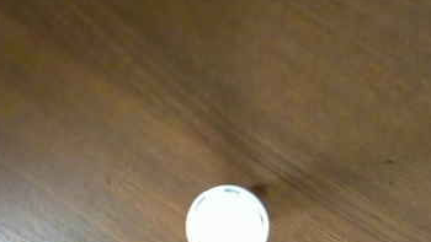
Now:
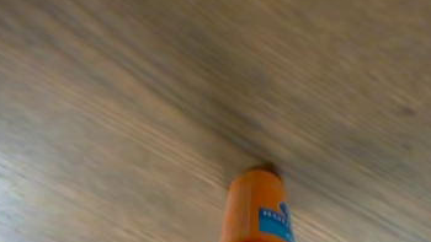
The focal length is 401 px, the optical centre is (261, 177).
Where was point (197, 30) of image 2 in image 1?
[264, 112]
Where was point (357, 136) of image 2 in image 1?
[359, 177]
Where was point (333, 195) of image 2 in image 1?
[344, 215]
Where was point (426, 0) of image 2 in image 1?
[396, 99]
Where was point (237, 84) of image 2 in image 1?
[285, 143]
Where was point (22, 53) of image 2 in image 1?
[162, 122]
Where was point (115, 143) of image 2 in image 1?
[208, 176]
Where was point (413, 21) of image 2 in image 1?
[389, 111]
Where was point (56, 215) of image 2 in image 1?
[164, 222]
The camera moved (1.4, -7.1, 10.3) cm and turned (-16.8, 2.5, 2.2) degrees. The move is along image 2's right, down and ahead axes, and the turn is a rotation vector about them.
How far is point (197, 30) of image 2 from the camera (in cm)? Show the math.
In image 1: (264, 112)
Lens distortion: small
Without the rotation = (264, 112) rotated by (16.8, -2.5, -2.2) degrees = (241, -18)
Parallax in y = -18 - 30 = -48 px
Pixels from centre = -18 - 177 = -195 px
Depth = (focal length * move down - pixels from centre * move ahead) / parallax = (401 * (-7.1) - (-195) * 10.3) / (-48) = (-2847.1 - (-2008.5)) / (-48) = -838.6 / (-48) = 17.5 cm
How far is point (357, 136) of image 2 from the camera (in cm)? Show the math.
In image 1: (359, 177)
Lens distortion: small
Without the rotation = (359, 177) rotated by (16.8, -2.5, -2.2) degrees = (342, 53)
Parallax in y = 53 - 136 = -83 px
Pixels from centre = 53 - 177 = -124 px
Depth = (focal length * move down - pixels from centre * move ahead) / parallax = (401 * (-7.1) - (-124) * 10.3) / (-83) = (-2847.1 - (-1277.2)) / (-83) = -1569.9 / (-83) = 18.9 cm
